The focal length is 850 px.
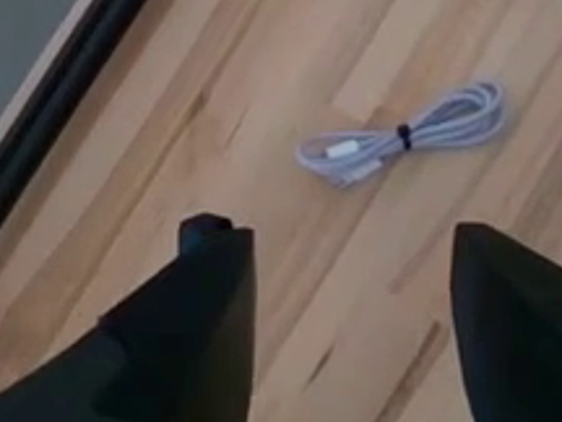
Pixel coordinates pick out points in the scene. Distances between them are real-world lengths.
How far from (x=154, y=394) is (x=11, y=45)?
65.10 inches

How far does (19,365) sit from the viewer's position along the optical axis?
1.632 ft

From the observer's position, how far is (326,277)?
1.498 feet

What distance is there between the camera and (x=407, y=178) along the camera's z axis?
45.2 cm

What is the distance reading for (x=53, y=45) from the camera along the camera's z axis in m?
0.512

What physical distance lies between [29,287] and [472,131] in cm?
26.9

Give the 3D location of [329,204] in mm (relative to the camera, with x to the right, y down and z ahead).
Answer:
(26, -4, 461)

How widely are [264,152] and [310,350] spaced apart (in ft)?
0.363

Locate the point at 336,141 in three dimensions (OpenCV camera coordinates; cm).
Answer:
(3.0, -3.8, 45.3)

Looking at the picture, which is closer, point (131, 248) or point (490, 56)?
point (490, 56)

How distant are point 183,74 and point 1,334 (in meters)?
0.186

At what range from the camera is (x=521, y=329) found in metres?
0.084

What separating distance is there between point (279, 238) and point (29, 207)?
0.513 ft

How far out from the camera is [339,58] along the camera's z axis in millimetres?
470

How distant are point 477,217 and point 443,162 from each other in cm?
3.4

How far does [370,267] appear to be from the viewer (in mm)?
451

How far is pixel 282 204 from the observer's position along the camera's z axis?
0.468 metres

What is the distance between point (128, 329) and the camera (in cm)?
7.5

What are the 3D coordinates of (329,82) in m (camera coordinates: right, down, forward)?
(0.027, -0.073, 0.469)
